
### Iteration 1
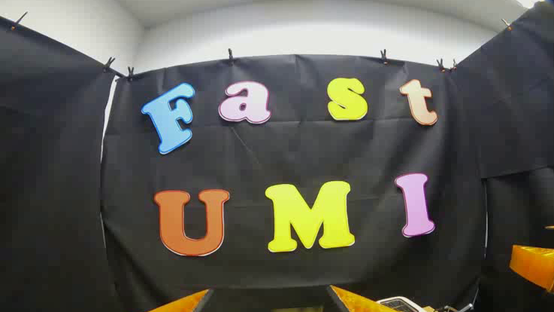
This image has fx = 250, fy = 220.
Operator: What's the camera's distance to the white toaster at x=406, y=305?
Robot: roughly 18.9 inches
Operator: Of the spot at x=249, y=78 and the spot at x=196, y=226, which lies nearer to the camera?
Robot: the spot at x=196, y=226
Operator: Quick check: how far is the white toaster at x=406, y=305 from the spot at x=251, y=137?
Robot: roughly 33.7 inches

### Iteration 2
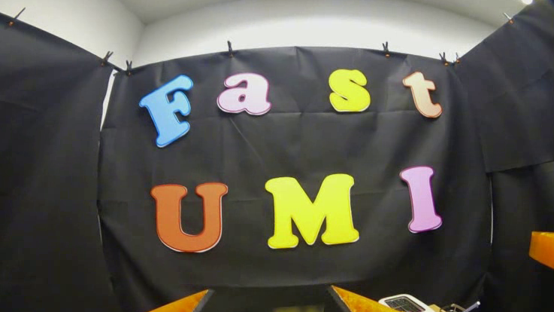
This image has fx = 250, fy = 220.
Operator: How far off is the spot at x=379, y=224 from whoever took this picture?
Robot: roughly 31.3 inches

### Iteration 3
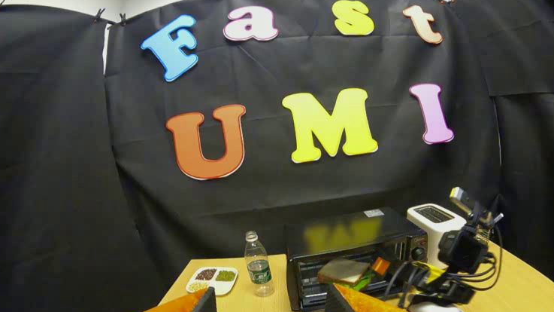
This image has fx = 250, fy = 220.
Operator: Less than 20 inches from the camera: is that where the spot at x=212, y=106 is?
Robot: no
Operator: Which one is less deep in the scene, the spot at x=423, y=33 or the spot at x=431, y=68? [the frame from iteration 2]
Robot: the spot at x=431, y=68
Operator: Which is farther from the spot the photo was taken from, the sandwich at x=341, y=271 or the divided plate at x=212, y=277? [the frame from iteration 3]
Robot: the divided plate

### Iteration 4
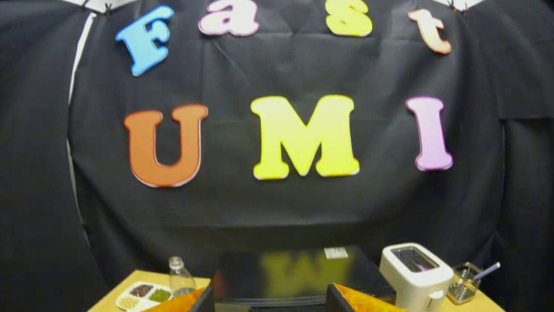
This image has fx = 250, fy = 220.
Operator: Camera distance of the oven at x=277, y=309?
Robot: roughly 11.0 inches
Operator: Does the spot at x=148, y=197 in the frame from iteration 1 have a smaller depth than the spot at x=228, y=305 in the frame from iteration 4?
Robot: no
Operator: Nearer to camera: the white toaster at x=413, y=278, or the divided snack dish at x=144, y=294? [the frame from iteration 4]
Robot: the white toaster
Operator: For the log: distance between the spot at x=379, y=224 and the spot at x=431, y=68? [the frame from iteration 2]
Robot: roughly 34.5 inches
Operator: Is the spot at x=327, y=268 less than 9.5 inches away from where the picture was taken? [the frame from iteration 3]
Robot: no
